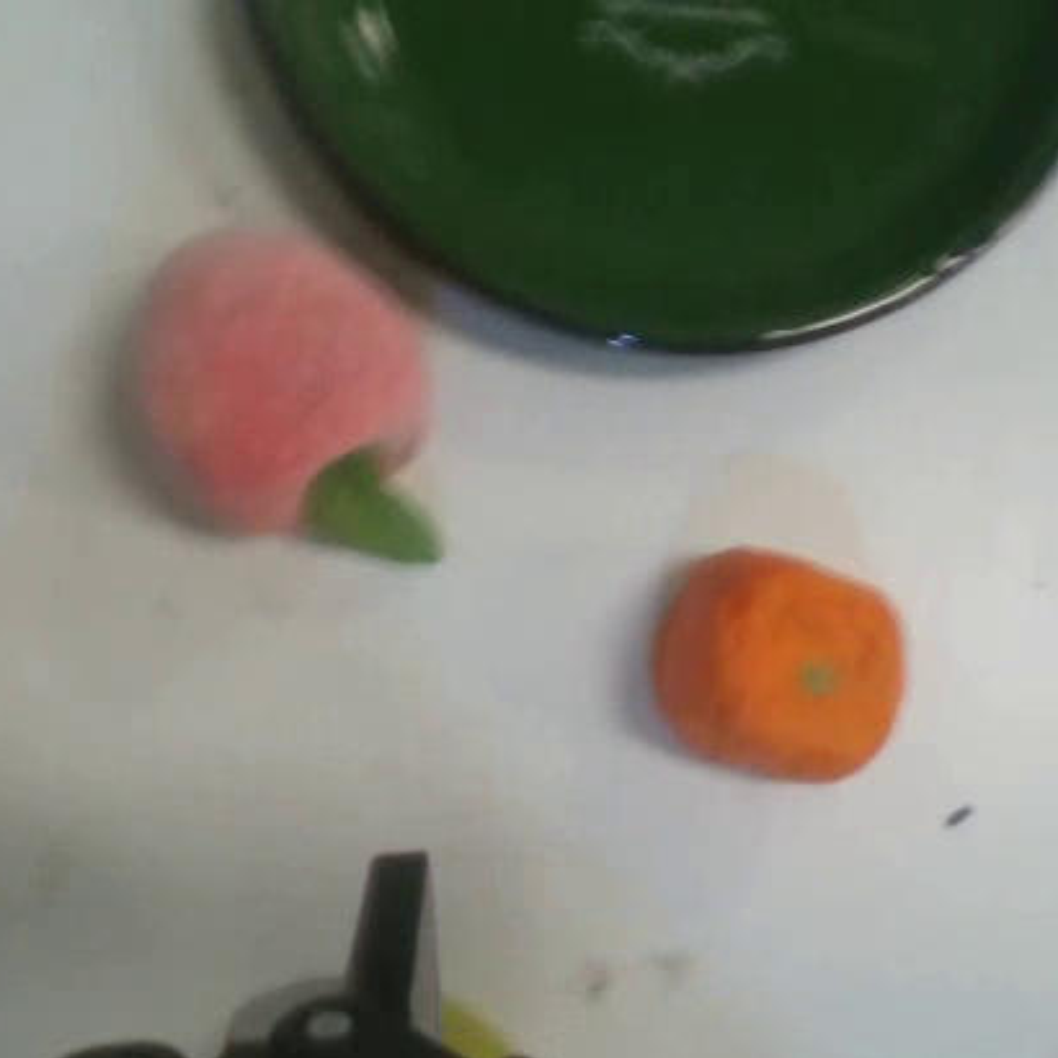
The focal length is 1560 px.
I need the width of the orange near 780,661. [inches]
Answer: 2.5 inches
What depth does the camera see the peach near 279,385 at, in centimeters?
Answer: 34.7 centimeters
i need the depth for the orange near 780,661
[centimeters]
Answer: 35.9 centimeters
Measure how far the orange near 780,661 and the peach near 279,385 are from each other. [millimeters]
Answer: 130 millimeters
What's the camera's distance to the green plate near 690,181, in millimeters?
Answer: 414 millimeters
